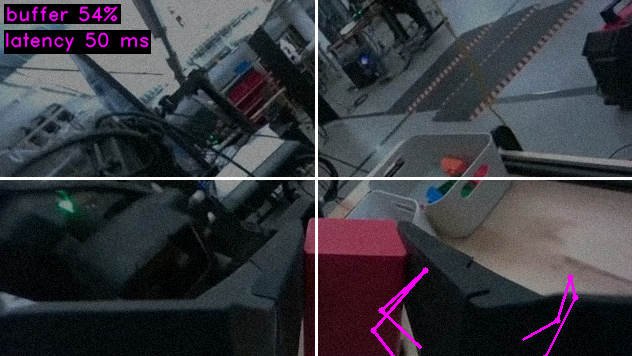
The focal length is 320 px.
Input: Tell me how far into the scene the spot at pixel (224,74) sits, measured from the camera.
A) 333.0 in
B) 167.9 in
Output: B
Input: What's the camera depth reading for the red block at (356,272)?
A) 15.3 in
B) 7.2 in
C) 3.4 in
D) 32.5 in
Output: C
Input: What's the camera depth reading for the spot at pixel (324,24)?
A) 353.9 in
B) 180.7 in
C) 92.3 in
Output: B
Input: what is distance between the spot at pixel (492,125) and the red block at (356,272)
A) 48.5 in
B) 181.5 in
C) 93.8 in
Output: C
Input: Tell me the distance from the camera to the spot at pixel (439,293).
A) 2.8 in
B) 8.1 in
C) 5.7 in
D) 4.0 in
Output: A
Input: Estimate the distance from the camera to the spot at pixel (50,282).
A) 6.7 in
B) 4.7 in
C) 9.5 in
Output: A
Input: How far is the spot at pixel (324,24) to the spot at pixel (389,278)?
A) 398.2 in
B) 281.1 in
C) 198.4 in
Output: C
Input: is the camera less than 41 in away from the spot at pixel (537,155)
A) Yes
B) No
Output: A
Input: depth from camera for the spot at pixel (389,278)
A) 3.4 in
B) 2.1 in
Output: A
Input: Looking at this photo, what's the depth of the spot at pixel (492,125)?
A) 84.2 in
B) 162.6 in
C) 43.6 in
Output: A
